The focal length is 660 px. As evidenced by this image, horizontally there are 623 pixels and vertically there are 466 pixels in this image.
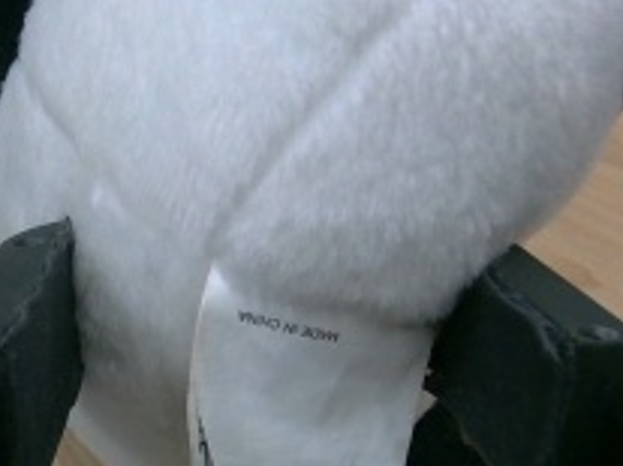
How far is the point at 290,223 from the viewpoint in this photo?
9.2cm

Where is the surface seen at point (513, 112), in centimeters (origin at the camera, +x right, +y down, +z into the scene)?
(2.5, -1.6, 9.0)

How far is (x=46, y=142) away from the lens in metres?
0.111

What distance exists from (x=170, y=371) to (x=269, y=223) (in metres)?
0.034

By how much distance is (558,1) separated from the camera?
0.284 feet

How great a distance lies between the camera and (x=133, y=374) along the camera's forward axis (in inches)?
4.09

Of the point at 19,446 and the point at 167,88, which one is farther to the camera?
the point at 167,88

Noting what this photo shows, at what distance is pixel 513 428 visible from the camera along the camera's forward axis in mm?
81

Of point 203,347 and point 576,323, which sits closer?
point 576,323

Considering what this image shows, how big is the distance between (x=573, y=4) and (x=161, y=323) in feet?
0.240

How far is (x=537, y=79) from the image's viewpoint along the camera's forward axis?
88 mm

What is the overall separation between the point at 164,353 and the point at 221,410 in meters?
0.015

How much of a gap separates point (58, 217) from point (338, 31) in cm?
5.5

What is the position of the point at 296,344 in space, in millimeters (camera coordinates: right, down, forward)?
(-3, 17, 99)

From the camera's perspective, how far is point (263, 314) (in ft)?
0.318

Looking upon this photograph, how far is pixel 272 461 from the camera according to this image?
101 mm
